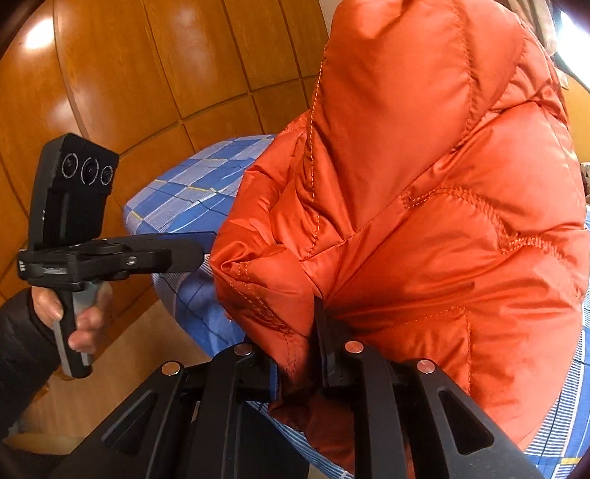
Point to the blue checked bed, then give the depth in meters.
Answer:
(181, 190), 0.583 meters

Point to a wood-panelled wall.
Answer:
(143, 68)

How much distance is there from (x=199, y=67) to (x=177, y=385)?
1.16 metres

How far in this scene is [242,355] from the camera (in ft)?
0.24

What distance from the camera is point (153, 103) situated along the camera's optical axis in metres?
0.72

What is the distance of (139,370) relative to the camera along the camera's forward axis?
757mm

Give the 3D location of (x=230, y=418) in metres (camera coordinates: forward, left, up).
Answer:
(0.046, 0.017, -0.045)

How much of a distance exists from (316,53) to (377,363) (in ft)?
5.39

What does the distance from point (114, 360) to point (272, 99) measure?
5.198 ft

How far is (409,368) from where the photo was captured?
0.06 metres

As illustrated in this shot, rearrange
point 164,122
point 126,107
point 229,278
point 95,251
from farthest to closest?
point 164,122 > point 126,107 > point 95,251 > point 229,278

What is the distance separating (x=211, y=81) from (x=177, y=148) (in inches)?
13.89

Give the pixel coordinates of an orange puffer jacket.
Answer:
(429, 220)

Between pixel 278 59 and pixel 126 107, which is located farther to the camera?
pixel 278 59

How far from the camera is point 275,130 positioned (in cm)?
119.3

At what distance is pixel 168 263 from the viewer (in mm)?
164

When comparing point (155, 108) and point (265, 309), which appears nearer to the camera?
point (265, 309)

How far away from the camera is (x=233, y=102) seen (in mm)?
970

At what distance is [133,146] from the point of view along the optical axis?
735 millimetres

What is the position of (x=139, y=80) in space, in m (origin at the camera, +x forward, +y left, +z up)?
(0.631, 0.626, 0.649)
